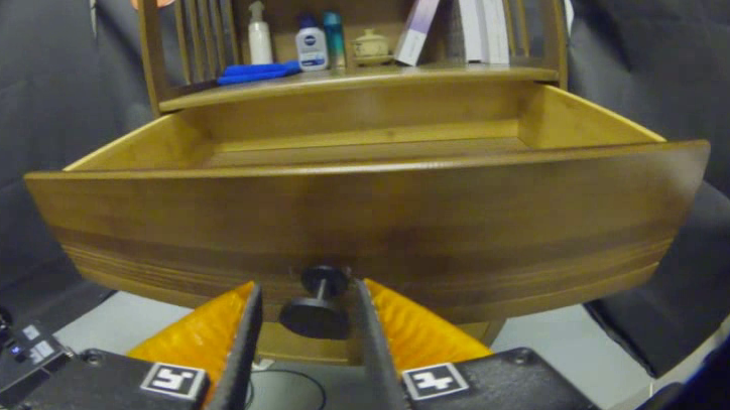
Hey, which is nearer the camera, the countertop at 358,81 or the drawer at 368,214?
Looking at the countertop at 358,81 and the drawer at 368,214, what sits nearer the lens is the drawer.
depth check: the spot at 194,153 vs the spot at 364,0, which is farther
Between the spot at 364,0 and the spot at 194,153, the one that lies farther from the camera is the spot at 364,0.
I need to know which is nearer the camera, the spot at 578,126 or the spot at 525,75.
When the spot at 578,126 and the spot at 525,75 are compared by distance to the camera, the closer is the spot at 578,126.
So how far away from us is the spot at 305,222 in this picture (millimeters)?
Seen from the camera, the spot at 305,222 lies at a depth of 145 mm.
